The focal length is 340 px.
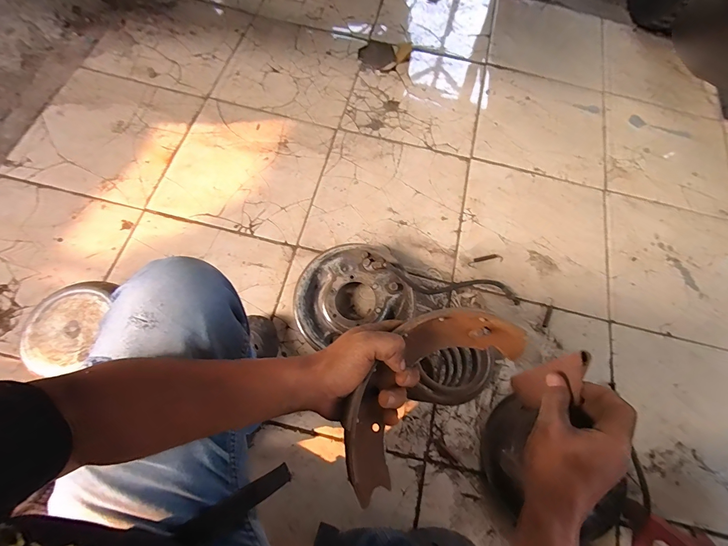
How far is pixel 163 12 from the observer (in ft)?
3.670

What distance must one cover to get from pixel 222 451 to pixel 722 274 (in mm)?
1251

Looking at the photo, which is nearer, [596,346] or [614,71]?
[596,346]

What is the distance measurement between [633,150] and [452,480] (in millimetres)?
1099

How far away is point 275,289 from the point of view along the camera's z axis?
825 mm

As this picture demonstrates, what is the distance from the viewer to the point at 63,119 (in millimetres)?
939

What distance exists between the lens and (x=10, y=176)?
0.848 m

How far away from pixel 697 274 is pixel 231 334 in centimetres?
116.3

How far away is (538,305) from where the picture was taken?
33.44 inches

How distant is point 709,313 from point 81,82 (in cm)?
184.1

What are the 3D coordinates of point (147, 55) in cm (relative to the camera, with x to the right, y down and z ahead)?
(-68.1, -68.5, 107.2)

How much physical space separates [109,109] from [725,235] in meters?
1.795

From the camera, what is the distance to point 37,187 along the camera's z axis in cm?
86.2

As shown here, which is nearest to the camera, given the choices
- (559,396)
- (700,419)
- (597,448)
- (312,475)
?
(597,448)

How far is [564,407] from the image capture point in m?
0.319

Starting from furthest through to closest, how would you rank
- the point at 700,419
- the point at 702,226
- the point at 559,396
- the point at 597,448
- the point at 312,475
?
the point at 702,226 → the point at 700,419 → the point at 312,475 → the point at 559,396 → the point at 597,448

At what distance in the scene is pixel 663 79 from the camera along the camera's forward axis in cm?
116.6

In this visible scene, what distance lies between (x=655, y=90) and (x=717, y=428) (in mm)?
1056

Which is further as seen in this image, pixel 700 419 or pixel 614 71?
pixel 614 71

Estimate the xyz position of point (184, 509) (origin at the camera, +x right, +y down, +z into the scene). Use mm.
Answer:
(-184, 242, 348)

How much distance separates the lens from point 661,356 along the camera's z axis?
2.695 feet

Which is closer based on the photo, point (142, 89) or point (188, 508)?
point (188, 508)

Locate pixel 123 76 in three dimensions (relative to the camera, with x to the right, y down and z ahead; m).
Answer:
(-0.718, -0.587, 1.015)
